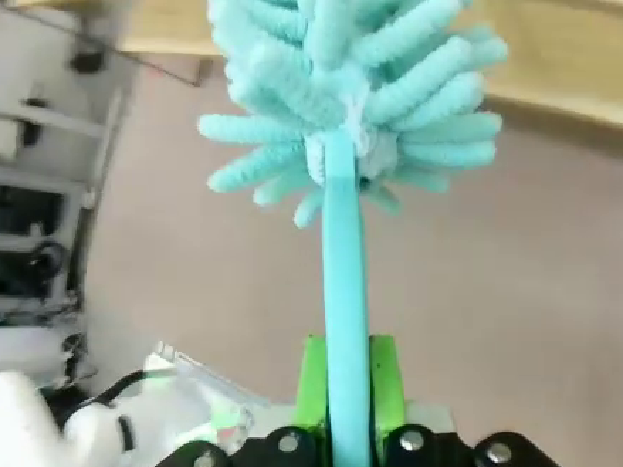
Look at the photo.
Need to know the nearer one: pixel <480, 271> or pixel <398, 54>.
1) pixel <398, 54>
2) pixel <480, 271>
1)
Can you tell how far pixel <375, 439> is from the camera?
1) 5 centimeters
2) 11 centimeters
2)
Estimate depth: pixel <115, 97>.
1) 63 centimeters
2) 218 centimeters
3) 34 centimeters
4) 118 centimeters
2)
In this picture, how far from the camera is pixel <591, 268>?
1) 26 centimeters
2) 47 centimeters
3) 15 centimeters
2)
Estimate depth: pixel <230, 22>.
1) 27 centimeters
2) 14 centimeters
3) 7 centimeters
2)
